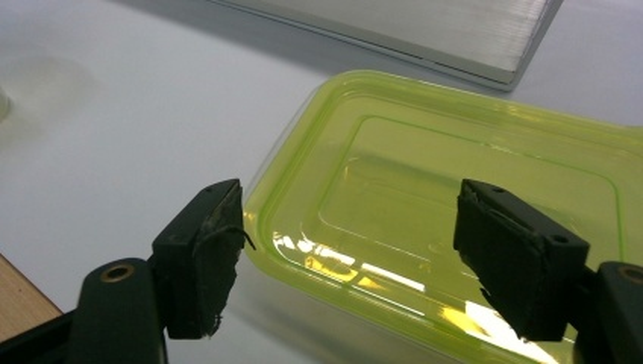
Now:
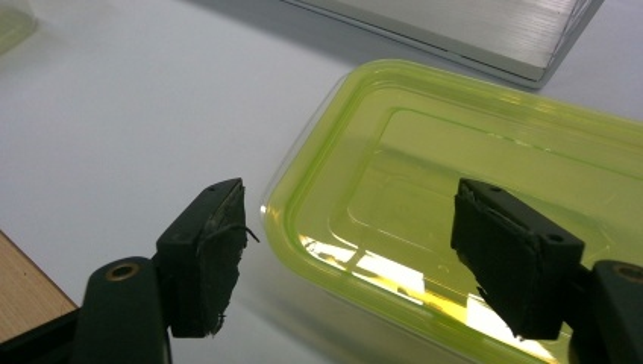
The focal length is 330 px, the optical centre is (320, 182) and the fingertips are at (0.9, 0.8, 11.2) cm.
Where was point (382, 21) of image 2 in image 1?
[359, 33]
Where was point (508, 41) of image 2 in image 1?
[479, 47]
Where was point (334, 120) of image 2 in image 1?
[309, 128]
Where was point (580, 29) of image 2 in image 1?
[542, 33]
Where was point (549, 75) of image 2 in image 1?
[519, 77]
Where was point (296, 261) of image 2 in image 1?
[273, 266]
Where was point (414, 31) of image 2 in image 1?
[389, 40]
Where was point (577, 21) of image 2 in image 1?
[541, 26]
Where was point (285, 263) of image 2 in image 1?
[262, 268]
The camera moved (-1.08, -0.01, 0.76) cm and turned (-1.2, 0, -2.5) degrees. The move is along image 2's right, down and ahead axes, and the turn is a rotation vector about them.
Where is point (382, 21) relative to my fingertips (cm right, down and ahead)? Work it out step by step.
Match in image 1: (359, 33)
Lens distortion: small
With the camera's turn undone = (359, 33) rotated by (1.2, 0, 2.5) degrees = (366, 26)
Disparity in x = 366 - 382 = -16 px
Pixels from centre = 366 - 320 = 46 px
Depth = (focal length * move right - pixels from centre * move ahead) / disparity = (330 * (-1.08) - 46 * 0.76) / (-16) = (-356.4 - 34.96) / (-16) = -391.36 / (-16) = 24.5 cm
Right of the camera: about 4.7 cm
Down from the camera: about -12.0 cm
From the fingertips = (right, down, depth) - fingertips = (4.7, -12.0, 24.5) - (0.9, 0.8, 11.2) = (3.8, -12.8, 13.3) cm
Between the fingers? no
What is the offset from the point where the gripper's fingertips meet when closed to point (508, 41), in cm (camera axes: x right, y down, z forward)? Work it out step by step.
Match in image 1: (479, 47)
Lens distortion: small
With the camera's turn undone = (479, 47) rotated by (1.2, 0, 2.5) degrees = (486, 46)
Disparity in x = 486 - 508 = -22 px
Pixels from centre = 486 - 320 = 166 px
Depth = (focal length * move right - pixels from centre * move ahead) / disparity = (330 * (-1.08) - 166 * 0.76) / (-22) = (-356.4 - 126.16) / (-22) = -482.56 / (-22) = 21.9 cm
Right of the camera: about 12.7 cm
Down from the camera: about -9.5 cm
From the fingertips = (right, down, depth) - fingertips = (12.7, -9.5, 21.9) - (0.9, 0.8, 11.2) = (11.8, -10.3, 10.7) cm
Between the fingers? no
